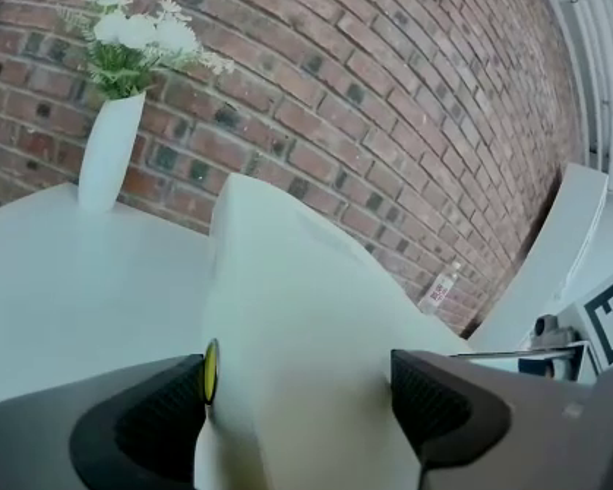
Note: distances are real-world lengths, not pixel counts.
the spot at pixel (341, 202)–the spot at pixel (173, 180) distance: 14 in
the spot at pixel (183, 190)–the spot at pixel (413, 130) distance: 21 in
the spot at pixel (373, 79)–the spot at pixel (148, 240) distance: 21 in
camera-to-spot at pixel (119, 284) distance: 9 in
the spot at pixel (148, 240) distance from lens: 13 in
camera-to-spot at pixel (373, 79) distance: 16 in
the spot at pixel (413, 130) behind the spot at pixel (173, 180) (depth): 4 in
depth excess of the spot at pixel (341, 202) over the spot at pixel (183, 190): 5 in
